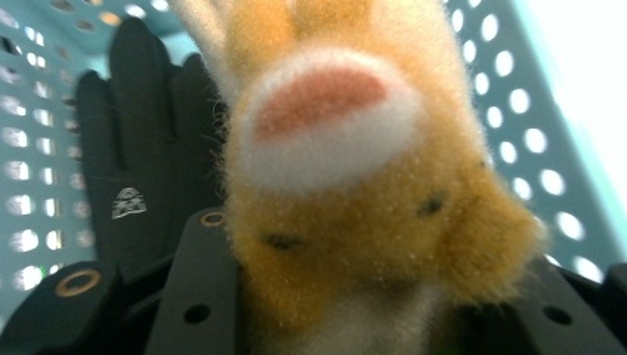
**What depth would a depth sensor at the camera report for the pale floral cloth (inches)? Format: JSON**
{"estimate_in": null}

